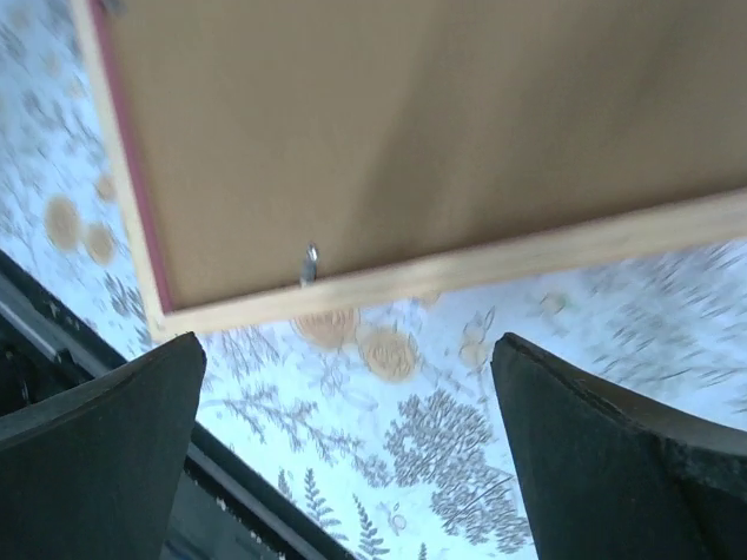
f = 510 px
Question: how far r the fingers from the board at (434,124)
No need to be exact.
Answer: around 0.12 metres

